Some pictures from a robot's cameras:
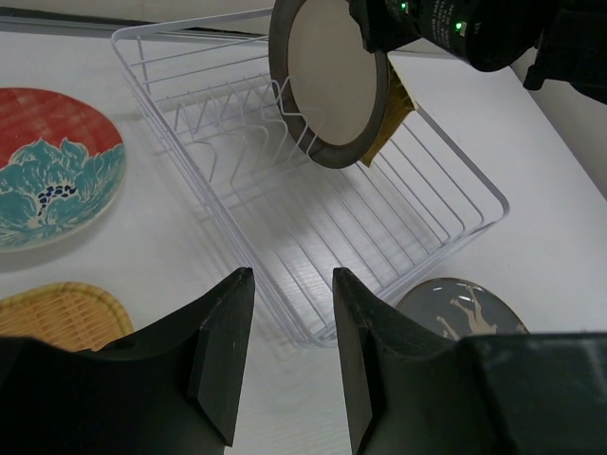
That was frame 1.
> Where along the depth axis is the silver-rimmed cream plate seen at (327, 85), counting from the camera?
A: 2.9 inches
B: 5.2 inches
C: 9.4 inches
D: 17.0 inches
D
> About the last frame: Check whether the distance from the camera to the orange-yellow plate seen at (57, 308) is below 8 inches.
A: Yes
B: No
B
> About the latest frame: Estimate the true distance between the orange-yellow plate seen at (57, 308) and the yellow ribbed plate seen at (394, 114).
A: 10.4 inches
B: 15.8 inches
B
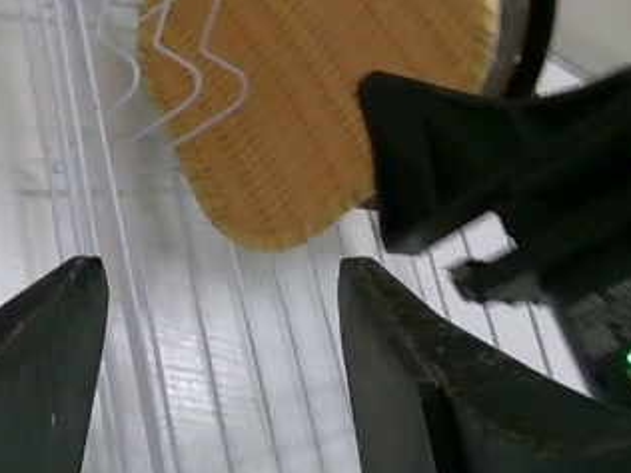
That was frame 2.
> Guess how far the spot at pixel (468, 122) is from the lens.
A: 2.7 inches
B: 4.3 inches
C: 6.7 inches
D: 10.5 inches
D
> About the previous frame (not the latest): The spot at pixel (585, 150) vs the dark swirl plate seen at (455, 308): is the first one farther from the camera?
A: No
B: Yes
B
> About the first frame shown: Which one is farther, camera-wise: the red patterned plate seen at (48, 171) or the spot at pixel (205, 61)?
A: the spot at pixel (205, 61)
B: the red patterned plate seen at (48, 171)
A
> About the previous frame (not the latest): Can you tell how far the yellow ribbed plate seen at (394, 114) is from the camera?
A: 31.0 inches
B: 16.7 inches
B
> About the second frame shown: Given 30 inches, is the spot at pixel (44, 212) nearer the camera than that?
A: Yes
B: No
A
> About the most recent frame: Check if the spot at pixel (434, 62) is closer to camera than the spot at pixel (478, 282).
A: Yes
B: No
B
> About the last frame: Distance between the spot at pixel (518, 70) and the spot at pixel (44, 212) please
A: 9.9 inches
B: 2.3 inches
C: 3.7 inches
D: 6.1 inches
A
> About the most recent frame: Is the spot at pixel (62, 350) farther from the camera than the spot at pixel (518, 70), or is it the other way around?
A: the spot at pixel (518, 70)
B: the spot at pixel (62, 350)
A
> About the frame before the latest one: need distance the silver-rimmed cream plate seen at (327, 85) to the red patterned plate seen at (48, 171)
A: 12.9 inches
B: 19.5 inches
A
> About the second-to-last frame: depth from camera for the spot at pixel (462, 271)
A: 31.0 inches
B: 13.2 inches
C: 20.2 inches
C
